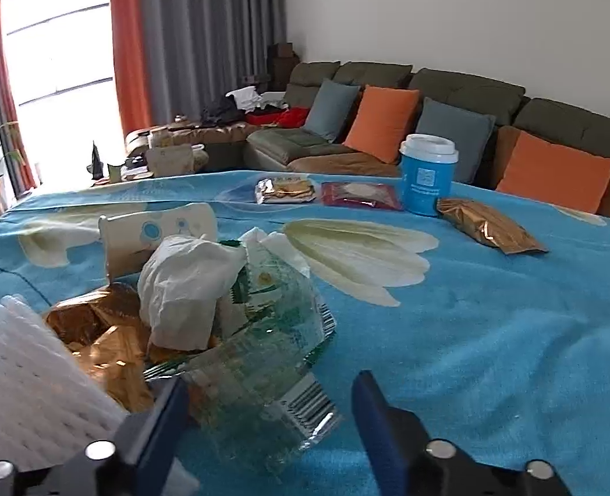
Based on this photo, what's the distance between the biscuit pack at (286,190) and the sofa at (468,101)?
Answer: approximately 152.0 centimeters
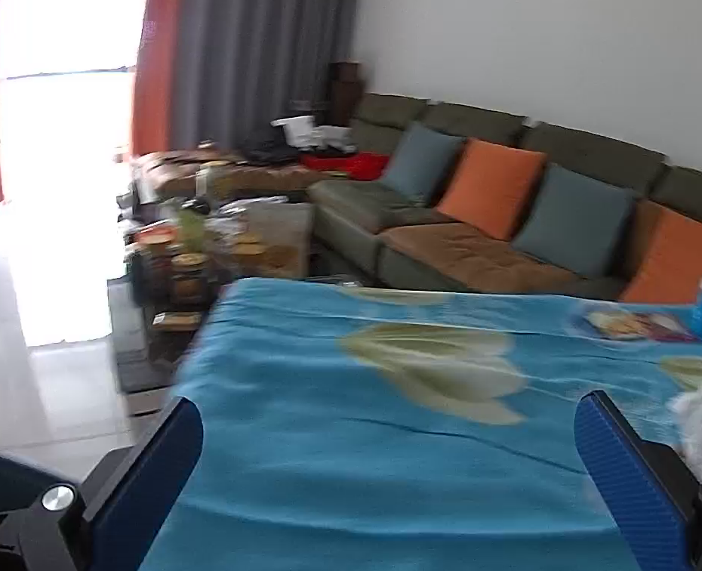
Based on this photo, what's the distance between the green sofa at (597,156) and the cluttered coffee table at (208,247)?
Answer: approximately 158.8 centimeters
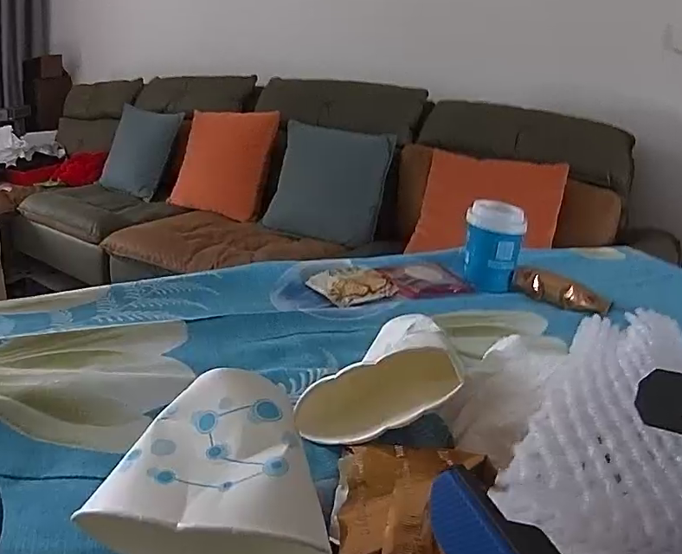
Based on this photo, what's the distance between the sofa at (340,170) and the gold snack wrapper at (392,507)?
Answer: approximately 155.3 centimeters
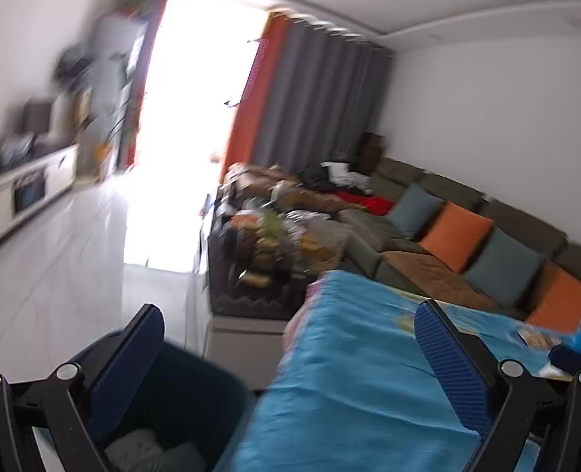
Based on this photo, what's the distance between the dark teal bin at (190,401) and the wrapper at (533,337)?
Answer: approximately 59.0 centimeters
